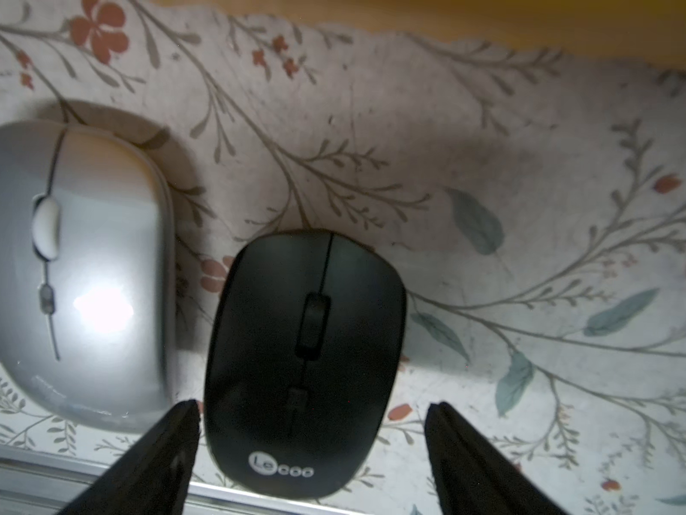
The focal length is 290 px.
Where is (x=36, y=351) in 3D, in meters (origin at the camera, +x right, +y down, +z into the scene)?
(-0.093, 0.027, 0.079)

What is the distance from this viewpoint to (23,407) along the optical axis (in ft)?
0.404

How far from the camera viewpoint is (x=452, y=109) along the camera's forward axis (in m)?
0.082

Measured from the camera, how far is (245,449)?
89mm

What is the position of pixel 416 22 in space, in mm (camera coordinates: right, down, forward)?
(18, -54, 72)

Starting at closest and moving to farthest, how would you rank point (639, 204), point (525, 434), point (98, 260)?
point (98, 260) → point (639, 204) → point (525, 434)

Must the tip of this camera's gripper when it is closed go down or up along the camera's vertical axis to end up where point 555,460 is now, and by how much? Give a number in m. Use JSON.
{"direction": "down", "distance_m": 0.035}

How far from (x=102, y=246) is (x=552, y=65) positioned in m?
0.126

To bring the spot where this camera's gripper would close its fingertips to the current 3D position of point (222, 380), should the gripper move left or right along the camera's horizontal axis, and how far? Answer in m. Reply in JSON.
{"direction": "left", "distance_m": 0.028}

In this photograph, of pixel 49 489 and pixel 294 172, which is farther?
pixel 49 489

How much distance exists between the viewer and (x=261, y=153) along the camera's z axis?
0.084 m

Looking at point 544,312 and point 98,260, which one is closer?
point 98,260

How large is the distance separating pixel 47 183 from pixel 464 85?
11.1cm

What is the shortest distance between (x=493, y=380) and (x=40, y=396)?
6.51 inches

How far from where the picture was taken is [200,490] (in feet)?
0.487

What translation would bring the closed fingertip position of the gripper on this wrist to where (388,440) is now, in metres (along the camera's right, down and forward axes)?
(0.028, 0.028, 0.038)

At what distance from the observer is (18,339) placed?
0.253ft

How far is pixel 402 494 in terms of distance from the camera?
150 mm

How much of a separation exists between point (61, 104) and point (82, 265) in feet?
0.149

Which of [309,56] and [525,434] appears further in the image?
[525,434]

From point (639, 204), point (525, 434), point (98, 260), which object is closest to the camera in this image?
point (98, 260)

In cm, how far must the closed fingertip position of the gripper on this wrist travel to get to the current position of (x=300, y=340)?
3.0

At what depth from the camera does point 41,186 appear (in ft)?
0.216

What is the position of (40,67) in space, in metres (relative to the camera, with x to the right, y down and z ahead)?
(-0.085, -0.050, 0.072)

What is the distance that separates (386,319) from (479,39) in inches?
2.85

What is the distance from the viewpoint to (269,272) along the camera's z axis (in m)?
0.079

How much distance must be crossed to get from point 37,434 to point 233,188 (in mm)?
161
